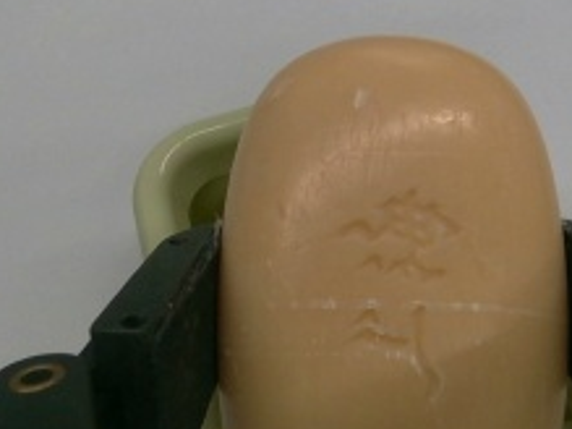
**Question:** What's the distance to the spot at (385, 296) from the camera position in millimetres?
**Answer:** 76 mm.

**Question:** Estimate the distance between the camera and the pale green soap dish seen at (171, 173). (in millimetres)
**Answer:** 135 mm.

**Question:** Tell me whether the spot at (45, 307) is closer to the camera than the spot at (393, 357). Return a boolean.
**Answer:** False

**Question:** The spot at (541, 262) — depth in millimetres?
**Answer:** 80 mm.

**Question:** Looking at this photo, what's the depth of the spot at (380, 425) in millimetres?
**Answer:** 72 mm.

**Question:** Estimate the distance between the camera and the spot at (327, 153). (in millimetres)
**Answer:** 83 mm.

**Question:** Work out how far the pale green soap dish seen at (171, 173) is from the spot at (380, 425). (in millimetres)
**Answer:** 83 mm.

